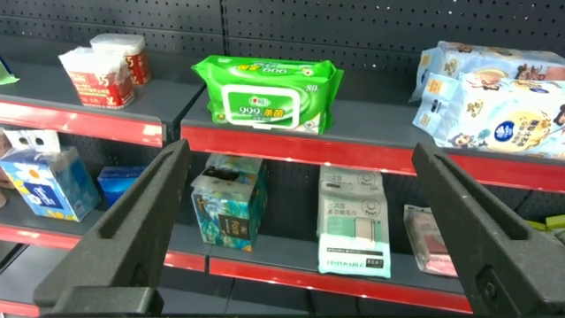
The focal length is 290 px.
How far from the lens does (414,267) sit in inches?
28.73

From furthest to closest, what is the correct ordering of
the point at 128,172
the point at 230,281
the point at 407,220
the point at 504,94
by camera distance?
the point at 230,281
the point at 407,220
the point at 128,172
the point at 504,94

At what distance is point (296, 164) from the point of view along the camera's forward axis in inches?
34.25

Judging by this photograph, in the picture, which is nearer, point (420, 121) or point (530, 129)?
point (530, 129)

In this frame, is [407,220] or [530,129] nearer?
[530,129]

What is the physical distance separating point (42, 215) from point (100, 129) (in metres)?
0.464

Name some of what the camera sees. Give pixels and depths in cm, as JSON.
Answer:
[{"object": "shelf", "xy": [370, 120], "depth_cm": 51.3}, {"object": "green wipes pack", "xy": [267, 93], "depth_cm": 41.4}]

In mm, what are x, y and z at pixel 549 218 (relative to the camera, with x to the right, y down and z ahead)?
(772, 171, 836)

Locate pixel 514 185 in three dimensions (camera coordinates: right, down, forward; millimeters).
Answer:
(363, 42, 453)

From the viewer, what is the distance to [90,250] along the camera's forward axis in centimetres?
7.5

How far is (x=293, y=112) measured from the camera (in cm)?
43.2

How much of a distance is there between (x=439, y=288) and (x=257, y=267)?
0.440 m

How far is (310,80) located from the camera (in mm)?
404

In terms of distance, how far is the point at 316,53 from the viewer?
0.660m

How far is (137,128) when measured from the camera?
0.474m

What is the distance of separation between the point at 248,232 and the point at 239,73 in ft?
1.289

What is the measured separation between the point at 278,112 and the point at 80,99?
348 mm

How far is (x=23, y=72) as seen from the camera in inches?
22.33
